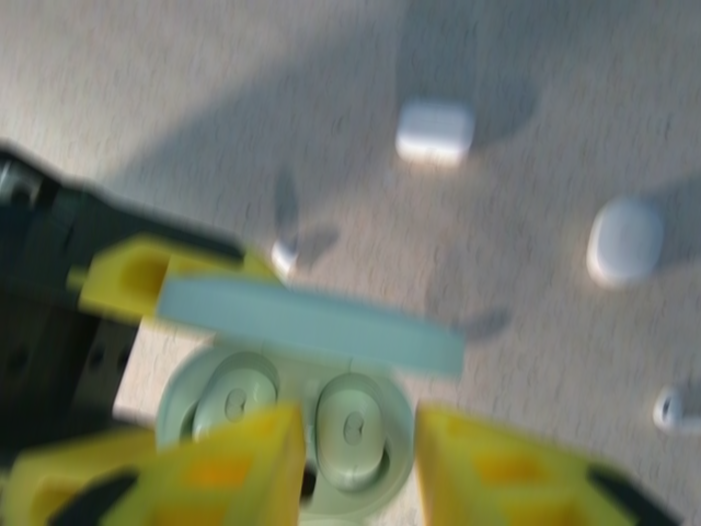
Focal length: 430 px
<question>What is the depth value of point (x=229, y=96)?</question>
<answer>around 0.379 m</answer>
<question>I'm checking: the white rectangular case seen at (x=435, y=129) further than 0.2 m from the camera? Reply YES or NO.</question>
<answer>YES</answer>
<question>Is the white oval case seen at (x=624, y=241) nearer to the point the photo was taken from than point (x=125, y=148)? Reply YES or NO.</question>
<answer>YES</answer>
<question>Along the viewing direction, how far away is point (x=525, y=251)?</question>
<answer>around 0.319 m</answer>
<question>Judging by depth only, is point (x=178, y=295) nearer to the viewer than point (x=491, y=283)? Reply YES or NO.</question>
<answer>YES</answer>
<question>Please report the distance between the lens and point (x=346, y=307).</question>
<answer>around 0.073 m</answer>
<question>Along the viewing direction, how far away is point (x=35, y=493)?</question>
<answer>around 0.090 m</answer>
